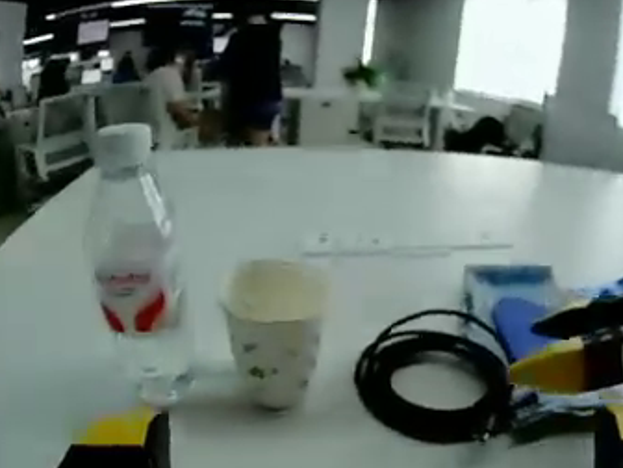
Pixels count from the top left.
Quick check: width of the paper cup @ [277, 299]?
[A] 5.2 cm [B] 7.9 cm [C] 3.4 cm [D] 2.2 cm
A
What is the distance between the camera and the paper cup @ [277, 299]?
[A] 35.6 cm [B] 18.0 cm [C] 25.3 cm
C
